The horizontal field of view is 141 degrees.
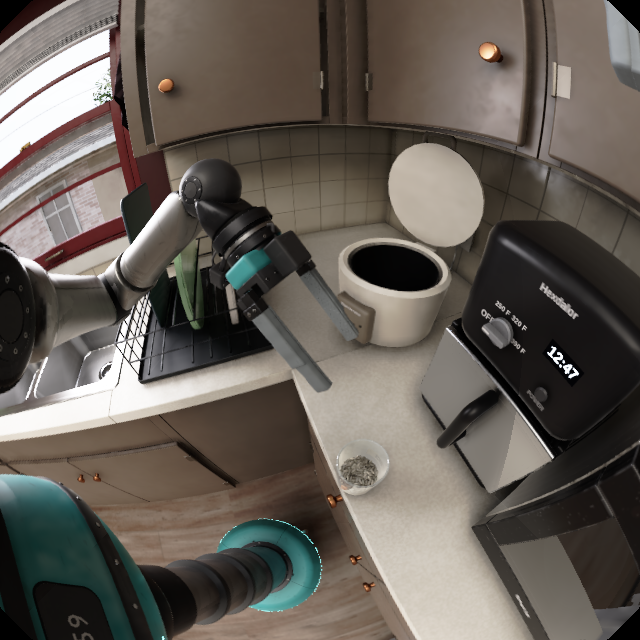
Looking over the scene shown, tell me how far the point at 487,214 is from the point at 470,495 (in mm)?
702

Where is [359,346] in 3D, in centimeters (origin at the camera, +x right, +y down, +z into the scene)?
(8.8, 5.9, 57.0)

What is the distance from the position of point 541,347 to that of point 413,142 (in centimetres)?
89.1

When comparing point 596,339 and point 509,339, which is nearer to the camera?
point 596,339

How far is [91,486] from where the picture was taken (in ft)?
2.015

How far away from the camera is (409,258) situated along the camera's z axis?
0.622 m

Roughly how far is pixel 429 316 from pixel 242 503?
1.196 m

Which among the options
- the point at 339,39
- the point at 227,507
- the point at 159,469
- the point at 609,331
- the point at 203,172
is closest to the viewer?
the point at 609,331

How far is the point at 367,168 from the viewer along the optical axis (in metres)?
0.917

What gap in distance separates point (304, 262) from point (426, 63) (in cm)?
43.3

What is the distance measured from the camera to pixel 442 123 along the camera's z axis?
307 mm

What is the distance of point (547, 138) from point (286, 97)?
505mm

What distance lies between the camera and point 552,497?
14.4 cm

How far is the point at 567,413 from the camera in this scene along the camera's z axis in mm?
167

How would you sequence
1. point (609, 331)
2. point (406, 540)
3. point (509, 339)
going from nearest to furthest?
point (609, 331)
point (509, 339)
point (406, 540)

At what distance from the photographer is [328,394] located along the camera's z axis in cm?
48.1

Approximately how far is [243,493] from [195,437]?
67.3 cm

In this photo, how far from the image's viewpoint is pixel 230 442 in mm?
705

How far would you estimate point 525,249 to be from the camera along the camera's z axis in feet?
0.642

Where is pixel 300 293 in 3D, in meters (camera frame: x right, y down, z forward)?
(-0.054, -0.074, 0.719)

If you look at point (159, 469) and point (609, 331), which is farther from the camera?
point (159, 469)

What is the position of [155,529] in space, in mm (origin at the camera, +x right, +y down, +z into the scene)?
(-844, 1075, 825)

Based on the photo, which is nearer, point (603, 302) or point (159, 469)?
point (603, 302)
